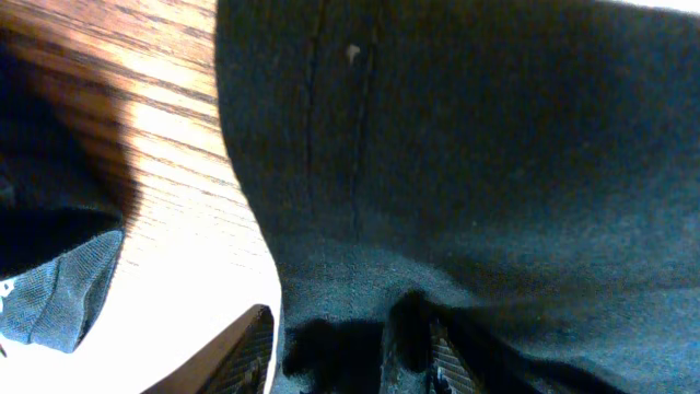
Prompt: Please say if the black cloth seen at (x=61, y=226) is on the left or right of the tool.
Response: left

